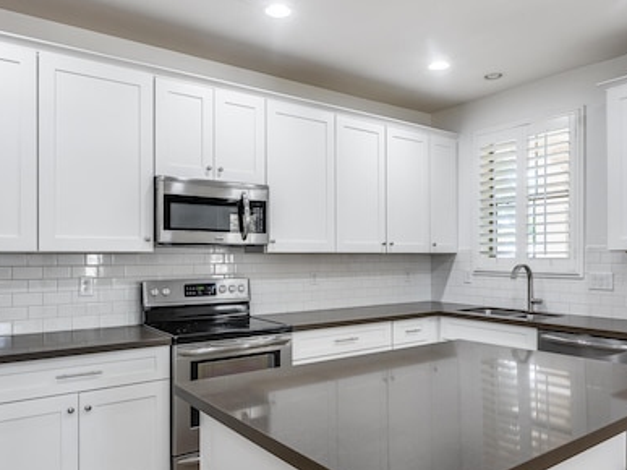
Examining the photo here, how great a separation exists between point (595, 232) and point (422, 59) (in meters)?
1.76

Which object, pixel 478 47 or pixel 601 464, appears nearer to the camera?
pixel 601 464

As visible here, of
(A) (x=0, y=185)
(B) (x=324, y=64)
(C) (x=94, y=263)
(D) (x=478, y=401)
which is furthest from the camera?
(B) (x=324, y=64)

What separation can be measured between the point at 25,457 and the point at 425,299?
138 inches

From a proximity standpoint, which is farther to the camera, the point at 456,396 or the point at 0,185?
the point at 0,185

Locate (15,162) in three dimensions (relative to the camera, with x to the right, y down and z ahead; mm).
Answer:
(-1498, -359, 2708)

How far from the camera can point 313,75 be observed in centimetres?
408

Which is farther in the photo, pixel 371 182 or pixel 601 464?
pixel 371 182

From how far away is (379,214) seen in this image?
13.7 feet

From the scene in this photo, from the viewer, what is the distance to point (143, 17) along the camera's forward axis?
122 inches

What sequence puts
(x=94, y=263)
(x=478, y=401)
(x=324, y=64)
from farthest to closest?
(x=324, y=64)
(x=94, y=263)
(x=478, y=401)

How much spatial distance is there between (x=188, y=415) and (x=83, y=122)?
66.8 inches

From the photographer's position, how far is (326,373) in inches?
72.4

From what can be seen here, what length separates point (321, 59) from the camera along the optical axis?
3.74 metres

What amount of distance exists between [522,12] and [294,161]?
168cm

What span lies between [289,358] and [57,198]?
161 centimetres

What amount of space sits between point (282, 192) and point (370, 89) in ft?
4.48

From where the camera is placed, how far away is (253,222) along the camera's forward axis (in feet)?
11.3

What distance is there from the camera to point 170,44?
3.50 meters

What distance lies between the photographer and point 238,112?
3460 mm

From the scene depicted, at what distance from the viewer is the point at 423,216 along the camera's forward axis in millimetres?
4451

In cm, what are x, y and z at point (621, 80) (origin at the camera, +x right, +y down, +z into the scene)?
(196, -98, 333)

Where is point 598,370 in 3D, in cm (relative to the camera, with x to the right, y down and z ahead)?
(103, 49, 186)
